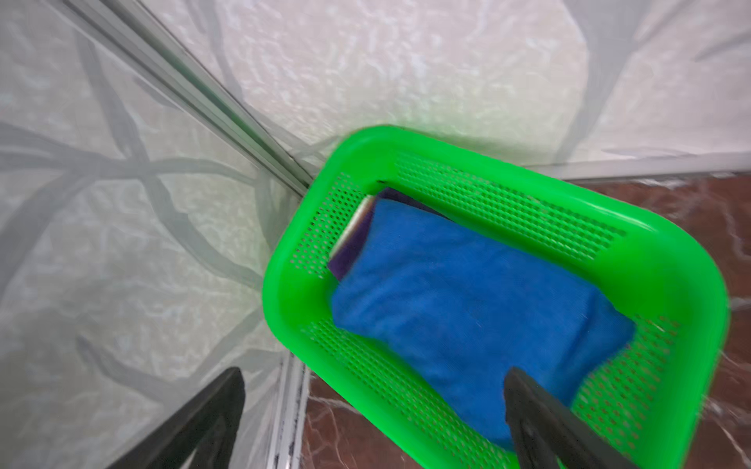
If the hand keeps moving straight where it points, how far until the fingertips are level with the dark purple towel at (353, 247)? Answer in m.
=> Estimated 0.246 m.
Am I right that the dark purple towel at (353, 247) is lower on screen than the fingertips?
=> No.
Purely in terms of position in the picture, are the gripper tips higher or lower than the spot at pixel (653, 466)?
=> In the picture, the gripper tips appear higher than the spot at pixel (653, 466).
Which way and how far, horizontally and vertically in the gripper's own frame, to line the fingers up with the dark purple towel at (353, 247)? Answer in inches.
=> Shift 0.9 in left and 3.4 in down.
